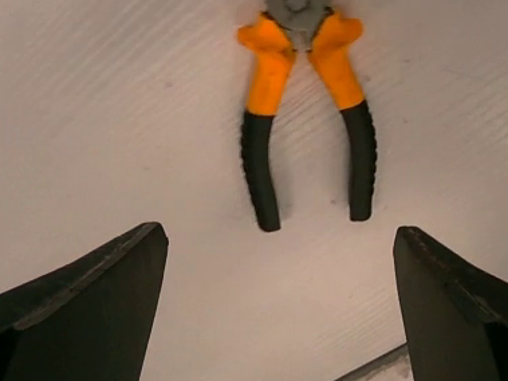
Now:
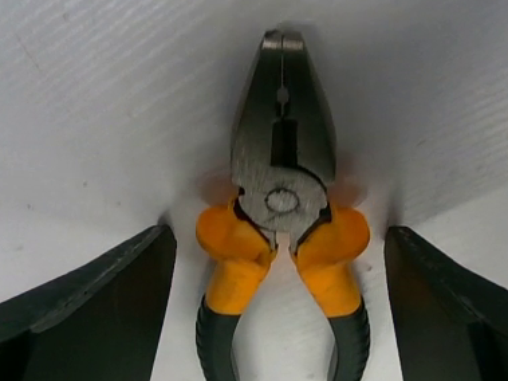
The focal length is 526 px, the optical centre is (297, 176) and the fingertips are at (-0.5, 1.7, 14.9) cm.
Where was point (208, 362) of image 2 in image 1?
[251, 174]
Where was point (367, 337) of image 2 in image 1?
[374, 135]
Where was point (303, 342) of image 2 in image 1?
[326, 164]
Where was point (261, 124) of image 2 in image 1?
out of view
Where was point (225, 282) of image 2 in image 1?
[261, 81]
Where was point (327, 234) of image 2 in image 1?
[332, 24]
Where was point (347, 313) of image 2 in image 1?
[355, 104]
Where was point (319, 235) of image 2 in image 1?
[326, 27]
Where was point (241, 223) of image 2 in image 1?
[269, 23]
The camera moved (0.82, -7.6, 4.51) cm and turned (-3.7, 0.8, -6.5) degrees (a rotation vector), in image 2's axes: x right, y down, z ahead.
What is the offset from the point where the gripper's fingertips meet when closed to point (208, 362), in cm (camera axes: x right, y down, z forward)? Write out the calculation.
Match in image 1: (251, 174)
Lens distortion: small
Corrected for the turn = (251, 174) rotated by (3.7, -0.8, 6.5) degrees = (246, 134)
Parallax in y = 134 − 362 = -228 px
Pixels from centre = 134 − 176 = -42 px
Depth = (focal length × move down − pixels from centre × move ahead) ÷ parallax = (526 × (-7.6) − (-42) × 4.51) ÷ (-228) = (-3997.6 − (-189.42)) ÷ (-228) = -3808.18 ÷ (-228) = 16.7 cm
Right of the camera = (x − centre x) × depth ÷ focal length = (208 − 297) × 16.7 ÷ 526 = -2.8 cm
Down from the camera = (y − centre y) × depth ÷ focal length = (362 − 176) × 16.7 ÷ 526 = 5.9 cm
From the fingertips = (right, down, depth) − fingertips = (-2.8, 5.9, 16.7) − (-0.5, 1.7, 14.9) = (-2.3, 4.2, 1.8) cm
Would the fingertips close on that exact spot? no
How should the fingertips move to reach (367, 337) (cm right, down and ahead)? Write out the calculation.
Match in image 1: (374, 135)
Lens distortion: small
Corrected for the turn = (374, 135) rotated by (3.7, -0.8, 6.5) degrees = (373, 109)
Parallax in y = 109 − 337 = -228 px
Pixels from centre = 109 − 176 = -67 px
Depth = (focal length × move down − pixels from centre × move ahead) ÷ parallax = (526 × (-7.6) − (-67) × 4.51) ÷ (-228) = (-3997.6 − (-302.17)) ÷ (-228) = -3695.43 ÷ (-228) = 16.2 cm
Right of the camera = (x − centre x) × depth ÷ focal length = (367 − 297) × 16.2 ÷ 526 = 2.2 cm
Down from the camera = (y − centre y) × depth ÷ focal length = (337 − 176) × 16.2 ÷ 526 = 5.0 cm
From the fingertips = (right, down, depth) − fingertips = (2.2, 5.0, 16.2) − (-0.5, 1.7, 14.9) = (2.7, 3.3, 1.3) cm
Would the fingertips close on that exact spot? no
